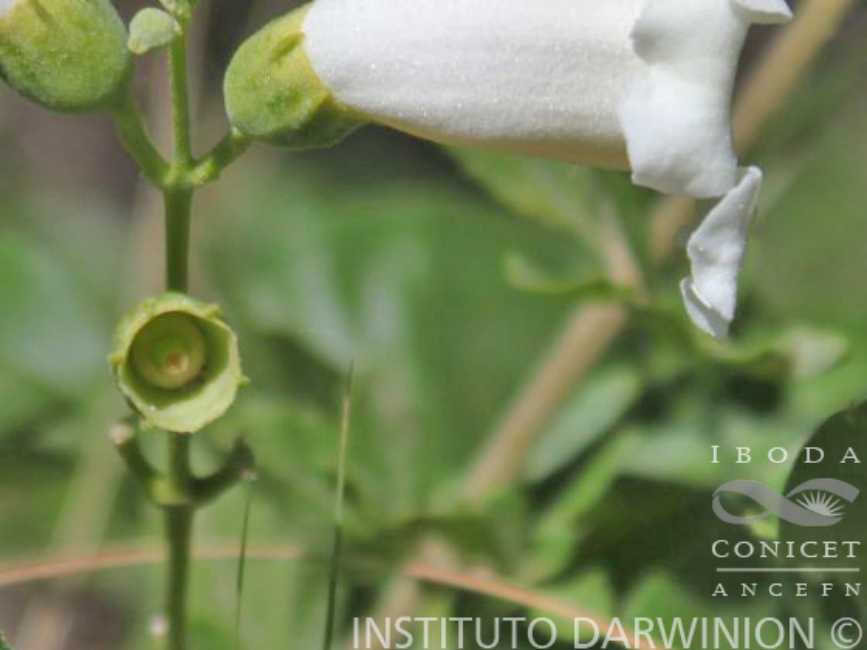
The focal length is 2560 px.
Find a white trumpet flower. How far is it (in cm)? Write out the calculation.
Location: (548, 56)
Edges: (237, 56), (785, 19)
Apparent size = √((785 - 237)² + (56 - 19)²) = 549 px
Actual size ≈ 4.6 cm
Depth = focal length × actual size / apparent size = 2560 × 4.6 / 549 = 21.4 cm
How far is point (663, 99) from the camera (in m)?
0.208
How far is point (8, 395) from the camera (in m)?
0.287
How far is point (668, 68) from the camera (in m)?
0.209
